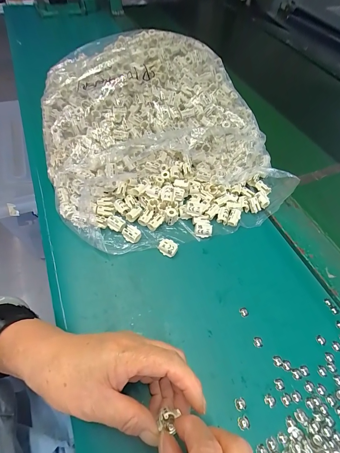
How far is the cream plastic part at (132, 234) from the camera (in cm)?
32.0
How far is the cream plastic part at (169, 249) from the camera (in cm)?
31.3
